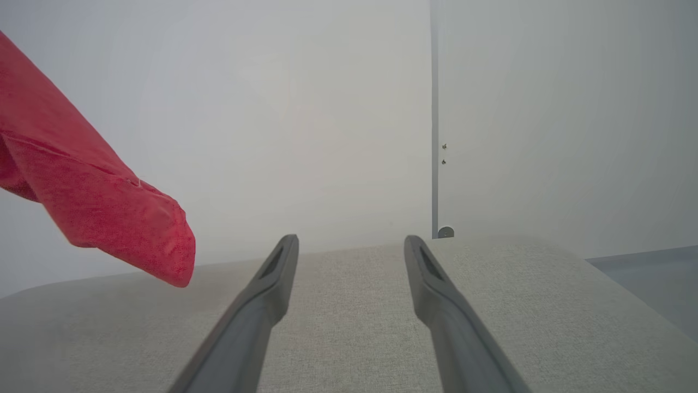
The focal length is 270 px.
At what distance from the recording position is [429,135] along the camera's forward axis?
0.599 metres

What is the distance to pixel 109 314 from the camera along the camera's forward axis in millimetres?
378

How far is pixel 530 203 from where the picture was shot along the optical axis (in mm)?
714

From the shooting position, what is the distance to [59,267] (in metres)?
0.681

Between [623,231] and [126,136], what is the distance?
4.268ft

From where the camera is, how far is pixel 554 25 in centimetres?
55.5

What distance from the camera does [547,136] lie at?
0.649 m

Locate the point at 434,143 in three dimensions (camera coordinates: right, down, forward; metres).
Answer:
(0.200, -0.119, 0.627)

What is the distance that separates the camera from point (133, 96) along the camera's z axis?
0.545 m

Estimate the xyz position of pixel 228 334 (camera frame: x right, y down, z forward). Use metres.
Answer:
(-0.030, 0.035, 0.068)

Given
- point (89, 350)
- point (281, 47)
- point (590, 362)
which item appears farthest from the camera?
point (281, 47)

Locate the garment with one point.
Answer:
(109,218)

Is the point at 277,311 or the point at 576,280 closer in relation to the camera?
the point at 277,311

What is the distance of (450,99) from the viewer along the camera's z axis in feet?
1.998

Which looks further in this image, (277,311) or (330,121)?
(330,121)

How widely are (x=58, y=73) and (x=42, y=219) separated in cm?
36.2

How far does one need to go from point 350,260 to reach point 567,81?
633 mm

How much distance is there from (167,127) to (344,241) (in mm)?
468
